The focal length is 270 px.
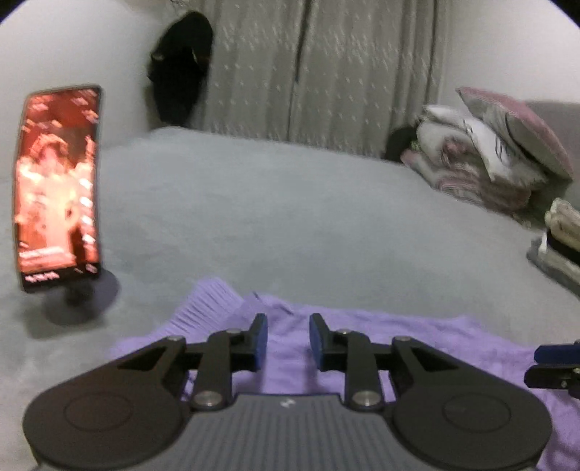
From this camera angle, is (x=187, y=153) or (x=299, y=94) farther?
(x=299, y=94)

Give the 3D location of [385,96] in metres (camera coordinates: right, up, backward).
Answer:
(0.897, 1.447, -2.095)

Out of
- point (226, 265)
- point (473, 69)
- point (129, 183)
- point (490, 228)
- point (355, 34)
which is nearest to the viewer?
point (226, 265)

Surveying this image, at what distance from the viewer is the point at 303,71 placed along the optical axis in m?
2.08

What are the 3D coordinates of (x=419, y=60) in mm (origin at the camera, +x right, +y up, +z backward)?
(1240, 1827, -1859)

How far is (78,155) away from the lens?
0.499 feet

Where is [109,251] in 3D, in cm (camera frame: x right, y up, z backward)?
(-20.6, 0.2, -26.4)

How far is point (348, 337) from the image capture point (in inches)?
3.92

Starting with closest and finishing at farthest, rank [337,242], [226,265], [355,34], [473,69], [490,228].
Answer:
[226,265]
[337,242]
[490,228]
[473,69]
[355,34]

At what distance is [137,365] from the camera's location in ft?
0.23

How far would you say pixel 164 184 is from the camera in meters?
0.49

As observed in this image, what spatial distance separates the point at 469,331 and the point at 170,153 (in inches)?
36.03

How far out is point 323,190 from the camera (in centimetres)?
59.2

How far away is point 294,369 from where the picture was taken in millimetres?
160

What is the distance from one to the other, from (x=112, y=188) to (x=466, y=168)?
45.64 inches

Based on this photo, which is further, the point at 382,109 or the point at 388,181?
the point at 382,109

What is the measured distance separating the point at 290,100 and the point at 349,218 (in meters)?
2.23

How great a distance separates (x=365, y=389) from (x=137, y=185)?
0.56 metres

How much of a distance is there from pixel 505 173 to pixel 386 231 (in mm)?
762

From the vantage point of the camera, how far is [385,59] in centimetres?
191.8

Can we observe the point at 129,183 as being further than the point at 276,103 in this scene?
No

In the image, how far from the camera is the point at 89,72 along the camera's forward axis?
1.00 metres

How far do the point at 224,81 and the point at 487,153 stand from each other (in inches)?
92.11
